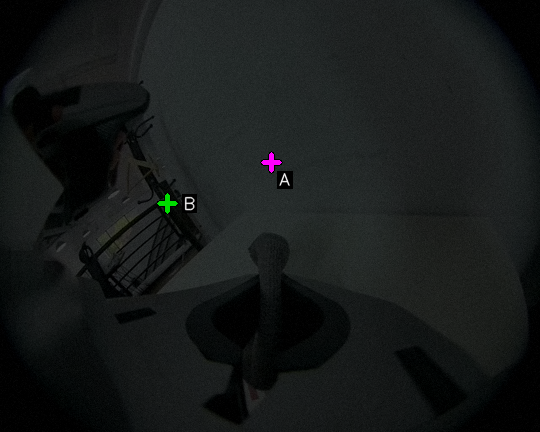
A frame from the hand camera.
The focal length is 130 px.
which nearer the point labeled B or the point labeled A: the point labeled A
